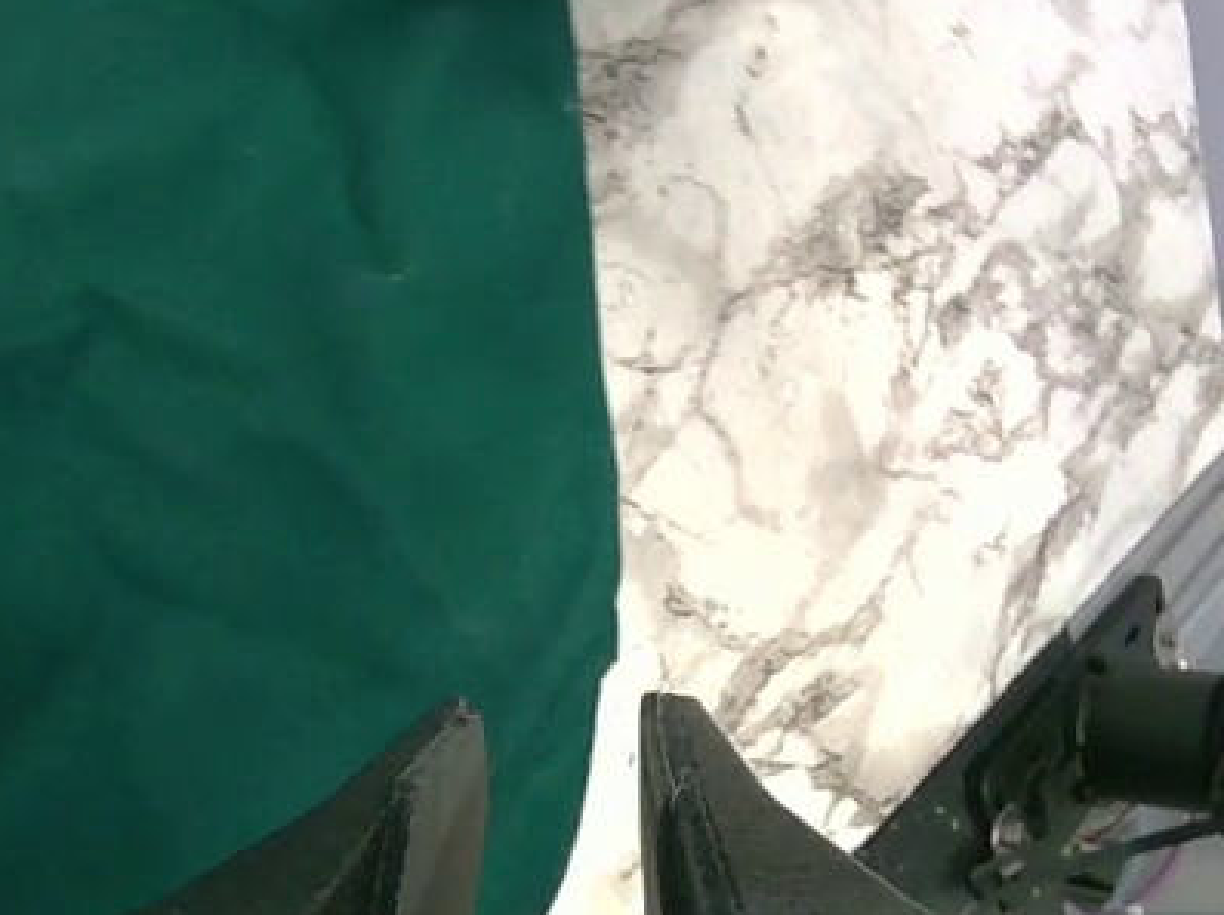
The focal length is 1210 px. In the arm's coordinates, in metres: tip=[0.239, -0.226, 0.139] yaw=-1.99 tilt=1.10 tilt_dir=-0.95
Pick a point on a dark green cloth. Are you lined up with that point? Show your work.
Dark green cloth: pixel (118, 408)
Going straight down, the gripper lands at: (267, 683)
Error right in the picture ≈ -0.026 m
Error up in the picture ≈ 0.042 m
Picture right, in the arm's axes = (cos(yaw), sin(yaw)) = (cos(-1.99), sin(-1.99)) = (-0.407, -0.913)
Picture up, in the arm's axes = (-sin(yaw), cos(yaw)) = (0.913, -0.407)
Move = error right × picture right + error up × picture up = -0.026 × (-0.407, -0.913) + 0.042 × (0.913, -0.407) = (0.049, 0.007) m
Target = tip + move = (0.239, -0.226) + (0.049, 0.007) = (0.288, -0.219) m
Distance to move = √(0.049² + 0.007²) = 0.049 m
Lined up (within 0.02 m)? 0.049 ≥ 0.02, so no
